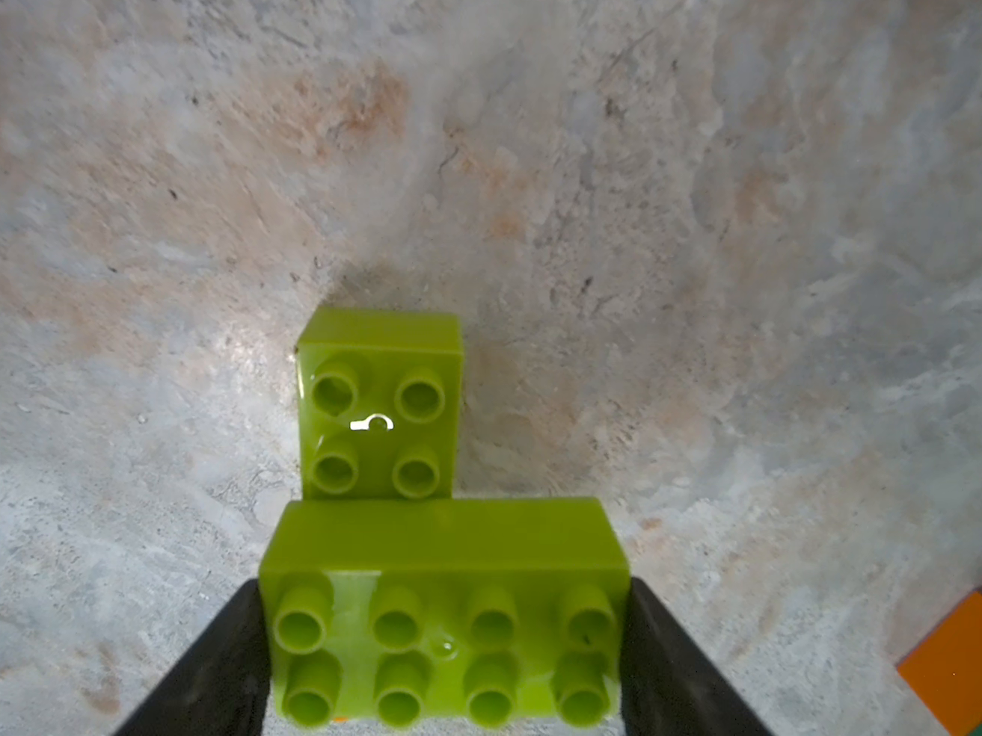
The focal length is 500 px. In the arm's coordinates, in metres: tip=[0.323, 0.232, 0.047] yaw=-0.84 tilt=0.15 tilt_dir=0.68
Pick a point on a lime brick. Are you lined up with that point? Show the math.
Lime brick: at (440, 647)
Spot straight below the gripper: (439, 598)
Gap right in the picture ≈ 0.000 m
Gap up in the picture ≈ -0.003 m
Picture right, in the arm's axes = (cos(yaw), sin(yaw)) = (cos(-0.84), sin(-0.84)) = (0.667, -0.745)
Picture up, in the arm's axes = (-sin(yaw), cos(yaw)) = (0.745, 0.667)
Move = gap right * picture right + gap up * picture up = 0.000 * (0.667, -0.745) + (-0.003) * (0.745, 0.667) = (-0.002, -0.002) m
New position = tip + move = (0.323, 0.232) + (-0.002, -0.002) = (0.321, 0.230) m
Distance to move = sqrt((-0.002)^2 + (-0.002)^2) = 0.003 m
Lined up (within 0.02 m)? 0.003 < 0.02, so yes
